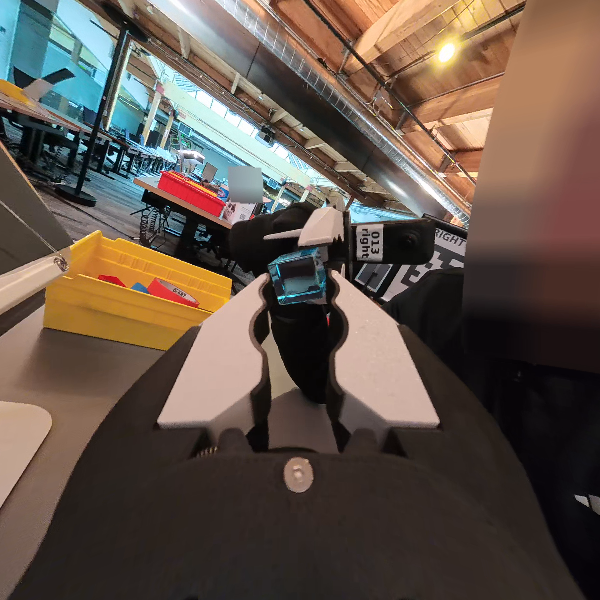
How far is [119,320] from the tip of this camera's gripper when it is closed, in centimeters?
36.6

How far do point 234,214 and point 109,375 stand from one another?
5.392 feet

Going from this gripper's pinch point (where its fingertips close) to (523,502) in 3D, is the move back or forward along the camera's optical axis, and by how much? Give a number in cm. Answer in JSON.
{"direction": "back", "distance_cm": 10.3}

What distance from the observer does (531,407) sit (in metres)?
0.29

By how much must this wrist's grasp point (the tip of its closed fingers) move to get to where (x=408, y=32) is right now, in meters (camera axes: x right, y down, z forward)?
(1.045, -2.571, 2.278)

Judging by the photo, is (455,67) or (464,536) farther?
(455,67)

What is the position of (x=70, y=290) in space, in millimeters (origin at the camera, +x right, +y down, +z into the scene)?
(-312, -13, 343)

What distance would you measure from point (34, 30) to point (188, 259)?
5937 mm

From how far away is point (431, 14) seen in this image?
2167 mm

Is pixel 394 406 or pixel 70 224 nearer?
pixel 394 406

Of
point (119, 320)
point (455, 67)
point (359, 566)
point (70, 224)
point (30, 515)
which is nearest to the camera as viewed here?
point (359, 566)

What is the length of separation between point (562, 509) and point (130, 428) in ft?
1.29

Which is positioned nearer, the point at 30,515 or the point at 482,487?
the point at 482,487

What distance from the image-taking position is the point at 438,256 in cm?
77.2

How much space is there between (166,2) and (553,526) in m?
4.93

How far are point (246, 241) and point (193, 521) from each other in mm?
218

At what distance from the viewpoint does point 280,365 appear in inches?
22.90

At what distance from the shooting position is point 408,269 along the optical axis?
814 mm

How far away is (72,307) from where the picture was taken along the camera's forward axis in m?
0.36

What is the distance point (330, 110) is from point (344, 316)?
4.81 meters

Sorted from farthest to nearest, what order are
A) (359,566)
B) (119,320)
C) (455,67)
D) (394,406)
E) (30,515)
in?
(455,67)
(119,320)
(30,515)
(394,406)
(359,566)

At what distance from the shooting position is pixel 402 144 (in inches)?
156.32

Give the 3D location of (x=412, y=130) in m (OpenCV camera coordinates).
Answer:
(1.724, -2.597, 3.863)

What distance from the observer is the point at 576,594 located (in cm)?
3.9

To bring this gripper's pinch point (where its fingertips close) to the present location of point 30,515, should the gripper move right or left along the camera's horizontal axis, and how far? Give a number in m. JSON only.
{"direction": "left", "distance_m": 0.215}

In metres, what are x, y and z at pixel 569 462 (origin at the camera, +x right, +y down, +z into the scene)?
(0.272, 0.164, 0.254)

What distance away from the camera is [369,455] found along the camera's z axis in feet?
0.17
